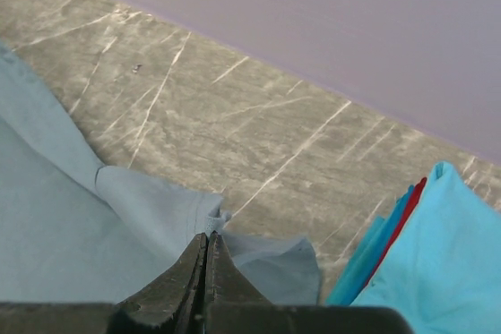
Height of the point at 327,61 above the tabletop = 38 millimetres
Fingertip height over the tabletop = 244 millimetres
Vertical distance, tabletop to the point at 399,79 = 56 millimetres
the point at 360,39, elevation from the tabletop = 88 millimetres
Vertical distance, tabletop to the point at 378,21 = 117 millimetres
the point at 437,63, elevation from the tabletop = 95 millimetres
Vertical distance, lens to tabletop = 391 millimetres
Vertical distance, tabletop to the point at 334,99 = 0 millimetres
